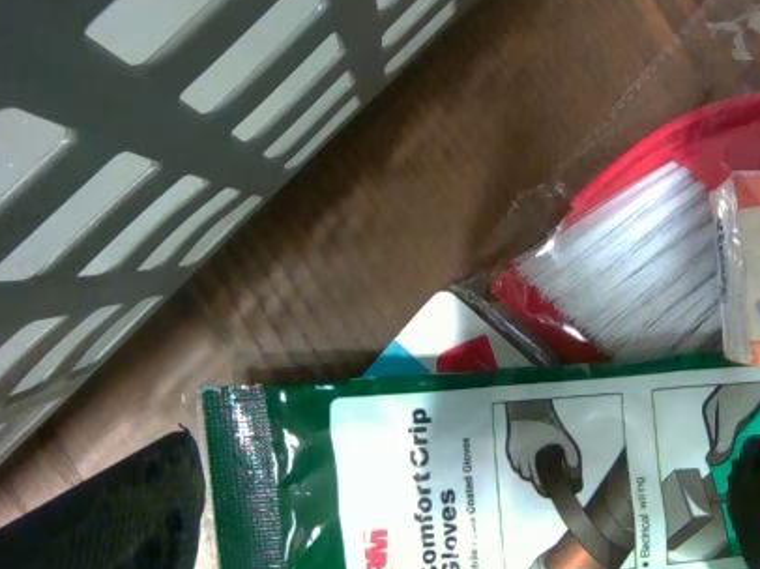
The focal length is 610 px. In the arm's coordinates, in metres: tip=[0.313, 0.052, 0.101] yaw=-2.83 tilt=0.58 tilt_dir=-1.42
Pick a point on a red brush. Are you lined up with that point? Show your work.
Red brush: at (609, 291)
Going straight down, the gripper lands at: (434, 397)
Gap right in the image ≈ 0.058 m
Gap up in the image ≈ 0.034 m
Image right, in the arm's axes = (cos(yaw), sin(yaw)) = (cos(-2.83), sin(-2.83)) = (-0.952, -0.307)
Image up, in the arm's axes = (-sin(yaw), cos(yaw)) = (0.307, -0.952)
Move = gap right × image right + gap up × image up = 0.058 × (-0.952, -0.307) + 0.034 × (0.307, -0.952) = (-0.045, -0.050) m
Target = tip + move = (0.313, 0.052) + (-0.045, -0.050) = (0.268, 0.002) m
Length of the move = √((-0.045)² + (-0.050)²) = 0.067 m
Lined up (within 0.02 m)? 0.067 ≥ 0.02, so no
